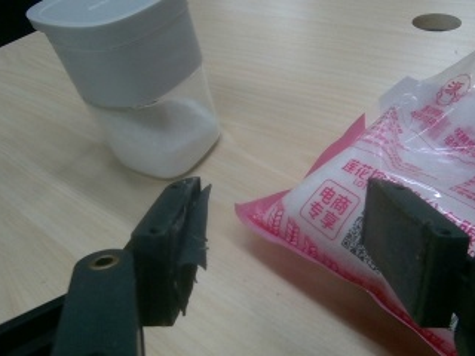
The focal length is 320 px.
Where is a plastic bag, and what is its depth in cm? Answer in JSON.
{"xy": [465, 140], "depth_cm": 17.2}
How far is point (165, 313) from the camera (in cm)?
6.9
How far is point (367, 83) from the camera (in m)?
0.295
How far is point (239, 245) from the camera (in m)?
0.195
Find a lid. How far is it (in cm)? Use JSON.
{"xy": [91, 25], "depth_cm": 16.0}
